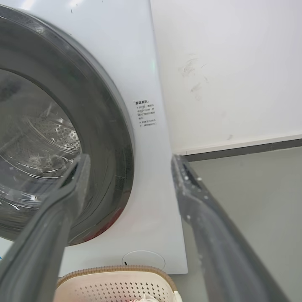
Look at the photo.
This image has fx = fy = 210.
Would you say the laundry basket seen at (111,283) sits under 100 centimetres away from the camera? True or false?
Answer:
True.
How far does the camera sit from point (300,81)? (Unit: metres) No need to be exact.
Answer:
Approximately 0.88 metres.
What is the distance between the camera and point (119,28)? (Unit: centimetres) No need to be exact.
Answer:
29 centimetres.
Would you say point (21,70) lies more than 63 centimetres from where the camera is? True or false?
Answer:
False.
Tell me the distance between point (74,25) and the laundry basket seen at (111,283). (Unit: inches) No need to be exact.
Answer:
About 22 inches.
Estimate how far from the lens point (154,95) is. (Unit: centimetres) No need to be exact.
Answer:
Maybe 34 centimetres.
